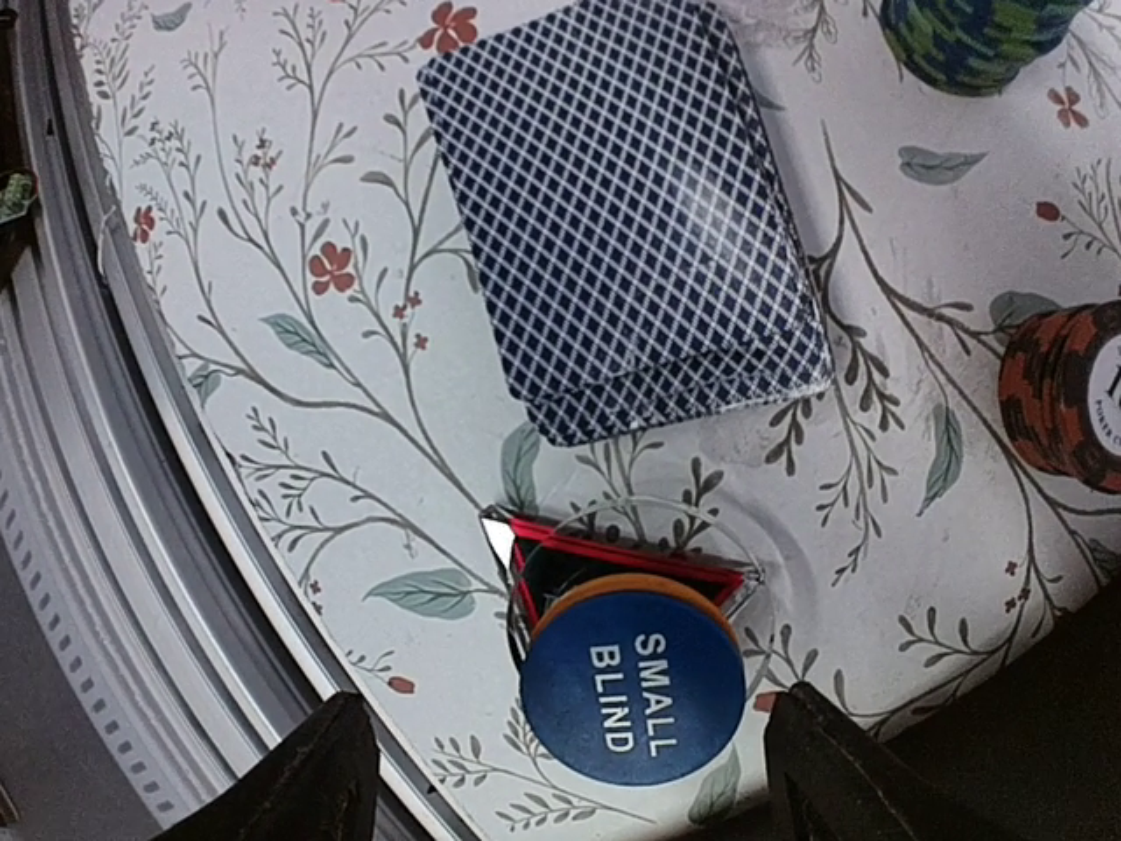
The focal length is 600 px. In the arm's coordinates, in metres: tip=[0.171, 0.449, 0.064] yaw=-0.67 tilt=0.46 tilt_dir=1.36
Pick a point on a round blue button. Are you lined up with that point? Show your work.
Round blue button: at (633, 678)
Going straight down, the gripper lands at: (594, 667)
Error right in the image ≈ 0.008 m
Error up in the image ≈ -0.002 m
Image right, in the arm's axes = (cos(yaw), sin(yaw)) = (cos(-0.67), sin(-0.67)) = (0.784, -0.621)
Image up, in the arm's axes = (-sin(yaw), cos(yaw)) = (0.621, 0.784)
Move = error right × image right + error up × image up = 0.008 × (0.784, -0.621) + (-0.002) × (0.621, 0.784) = (0.005, -0.007) m
Goal = tip + move = (0.171, 0.449) + (0.005, -0.007) = (0.176, 0.442) m
Length of the move = √(0.005² + (-0.007)²) = 0.009 m
Lined up (within 0.02 m)? 0.009 < 0.02, so yes
